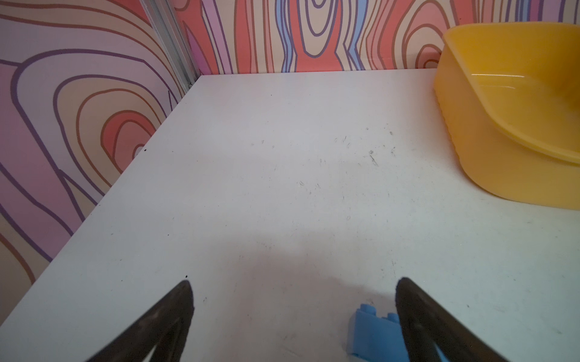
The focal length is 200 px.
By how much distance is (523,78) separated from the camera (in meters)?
0.29

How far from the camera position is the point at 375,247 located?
6.77 inches

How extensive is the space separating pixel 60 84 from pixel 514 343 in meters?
0.48

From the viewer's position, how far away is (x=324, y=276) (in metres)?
0.16

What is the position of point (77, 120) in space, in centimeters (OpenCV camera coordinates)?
(-27.5, -6.9, 26.0)

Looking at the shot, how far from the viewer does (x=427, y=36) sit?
34.8 centimetres

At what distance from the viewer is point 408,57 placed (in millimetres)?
372

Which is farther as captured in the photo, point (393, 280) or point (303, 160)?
point (303, 160)

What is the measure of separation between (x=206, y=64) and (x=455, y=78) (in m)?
0.44

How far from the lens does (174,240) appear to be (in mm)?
194

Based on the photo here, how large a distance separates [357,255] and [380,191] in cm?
6.9

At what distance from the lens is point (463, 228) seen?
0.571 ft

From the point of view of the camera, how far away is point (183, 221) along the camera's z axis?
0.20 meters

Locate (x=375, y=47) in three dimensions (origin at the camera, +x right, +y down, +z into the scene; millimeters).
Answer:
(151, -222, 369)

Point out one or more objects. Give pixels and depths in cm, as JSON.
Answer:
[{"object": "small blue lego", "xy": [373, 335], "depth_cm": 11.3}]

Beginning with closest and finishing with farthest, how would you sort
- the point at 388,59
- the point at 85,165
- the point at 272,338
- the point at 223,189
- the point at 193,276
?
1. the point at 272,338
2. the point at 193,276
3. the point at 223,189
4. the point at 85,165
5. the point at 388,59

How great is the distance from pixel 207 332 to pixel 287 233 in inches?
3.55

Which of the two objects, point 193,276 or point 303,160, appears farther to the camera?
point 303,160
